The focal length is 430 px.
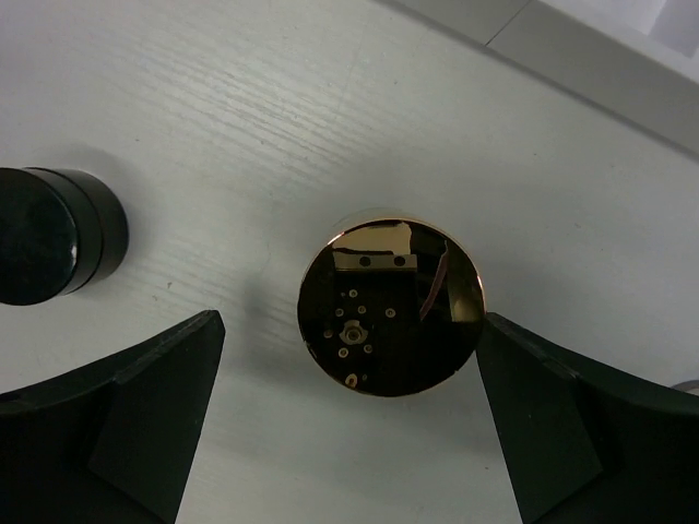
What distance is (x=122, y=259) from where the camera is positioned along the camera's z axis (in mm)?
168

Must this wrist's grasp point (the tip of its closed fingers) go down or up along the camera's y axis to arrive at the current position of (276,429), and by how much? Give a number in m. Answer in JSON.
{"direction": "down", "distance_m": 0.051}

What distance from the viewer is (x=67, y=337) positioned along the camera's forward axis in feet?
0.570

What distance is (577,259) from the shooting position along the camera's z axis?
0.554 feet

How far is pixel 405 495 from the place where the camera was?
18.7 centimetres

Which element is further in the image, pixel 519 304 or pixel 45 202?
pixel 519 304

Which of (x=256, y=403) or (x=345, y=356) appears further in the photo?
(x=256, y=403)

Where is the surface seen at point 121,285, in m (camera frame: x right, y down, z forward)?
(-0.089, 0.010, 0.170)

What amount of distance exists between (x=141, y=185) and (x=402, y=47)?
0.110m

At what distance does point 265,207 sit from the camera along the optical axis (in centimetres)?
16.5

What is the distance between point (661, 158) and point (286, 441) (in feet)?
0.613

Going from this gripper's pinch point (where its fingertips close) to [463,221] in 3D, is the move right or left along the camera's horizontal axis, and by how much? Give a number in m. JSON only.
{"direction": "right", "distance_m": 0.045}

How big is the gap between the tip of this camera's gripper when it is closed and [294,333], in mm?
33

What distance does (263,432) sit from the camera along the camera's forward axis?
0.595 feet

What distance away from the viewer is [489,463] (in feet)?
0.604

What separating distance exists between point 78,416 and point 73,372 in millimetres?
23

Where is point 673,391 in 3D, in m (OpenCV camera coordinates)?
(0.059, 0.024, 0.077)

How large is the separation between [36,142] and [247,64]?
0.085 metres

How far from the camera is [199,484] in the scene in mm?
186

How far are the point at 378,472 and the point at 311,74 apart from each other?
164 millimetres

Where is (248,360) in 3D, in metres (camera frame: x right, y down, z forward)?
(-0.040, 0.041, 0.176)

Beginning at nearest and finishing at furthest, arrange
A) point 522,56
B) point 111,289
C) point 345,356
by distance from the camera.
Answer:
point 345,356 < point 522,56 < point 111,289

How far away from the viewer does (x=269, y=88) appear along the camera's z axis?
0.157 meters

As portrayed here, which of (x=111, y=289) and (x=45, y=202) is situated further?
(x=111, y=289)

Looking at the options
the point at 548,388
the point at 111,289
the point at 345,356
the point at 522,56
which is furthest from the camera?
the point at 111,289

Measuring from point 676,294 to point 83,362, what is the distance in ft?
0.799

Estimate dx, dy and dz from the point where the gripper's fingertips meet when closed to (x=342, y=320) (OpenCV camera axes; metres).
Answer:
(-0.001, -0.003, -0.023)
